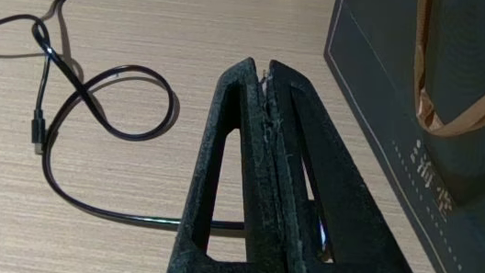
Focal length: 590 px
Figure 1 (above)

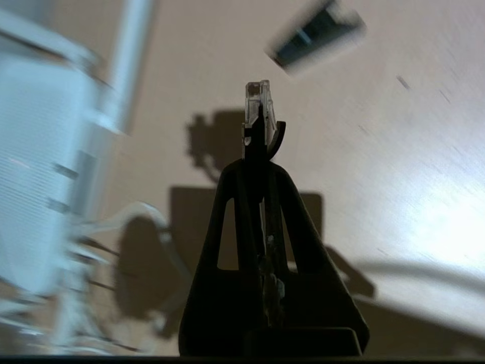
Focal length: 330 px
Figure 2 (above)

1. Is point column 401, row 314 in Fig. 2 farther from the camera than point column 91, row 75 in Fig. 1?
nope
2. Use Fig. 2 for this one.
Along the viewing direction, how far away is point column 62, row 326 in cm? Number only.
28.8
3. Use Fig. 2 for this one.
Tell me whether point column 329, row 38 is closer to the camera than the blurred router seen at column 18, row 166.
yep
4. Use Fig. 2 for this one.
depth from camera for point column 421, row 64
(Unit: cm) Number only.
21.0
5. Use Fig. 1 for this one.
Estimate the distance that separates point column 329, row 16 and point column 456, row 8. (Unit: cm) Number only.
23.5
